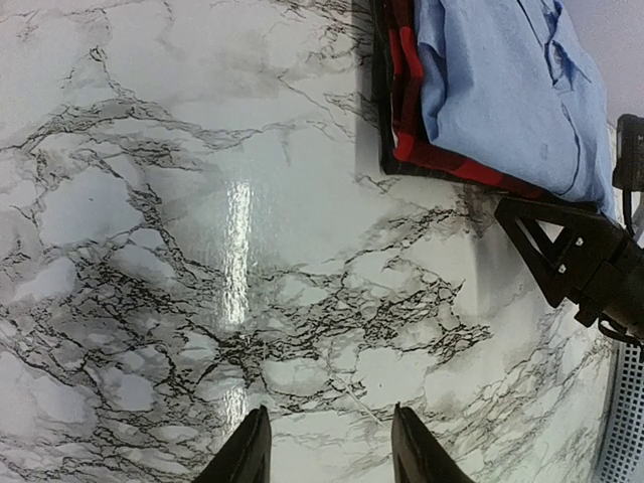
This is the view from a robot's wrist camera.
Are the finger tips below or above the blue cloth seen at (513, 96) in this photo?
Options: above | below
below
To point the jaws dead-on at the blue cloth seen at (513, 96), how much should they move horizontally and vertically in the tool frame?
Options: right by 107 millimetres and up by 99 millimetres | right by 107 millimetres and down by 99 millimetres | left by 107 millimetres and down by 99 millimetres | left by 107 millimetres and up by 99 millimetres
right by 107 millimetres and up by 99 millimetres
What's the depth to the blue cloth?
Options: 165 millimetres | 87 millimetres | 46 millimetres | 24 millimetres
165 millimetres
